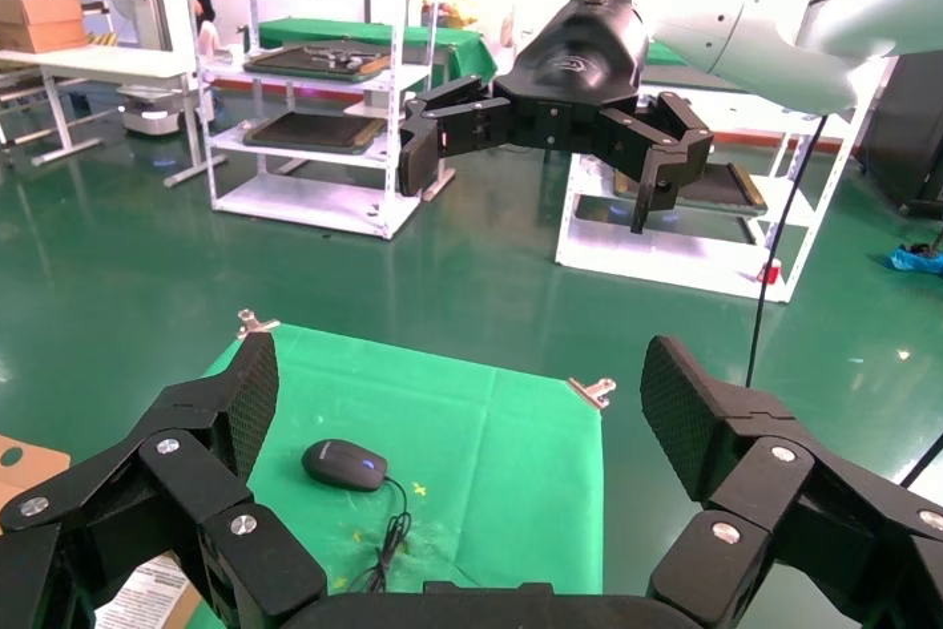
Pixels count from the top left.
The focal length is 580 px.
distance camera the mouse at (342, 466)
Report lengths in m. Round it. Somewhere near 0.69 m.
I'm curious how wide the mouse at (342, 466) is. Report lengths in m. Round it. It's about 0.05 m across.
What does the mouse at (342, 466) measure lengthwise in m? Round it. 0.10 m end to end.
